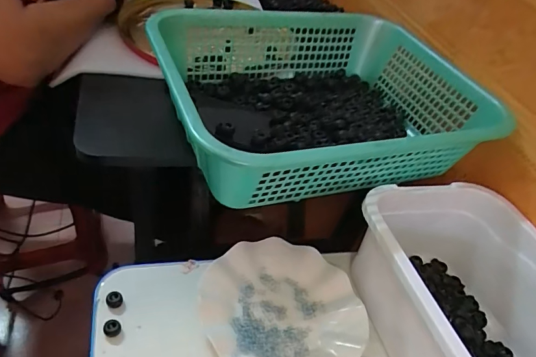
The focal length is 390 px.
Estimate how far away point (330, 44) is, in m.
0.449
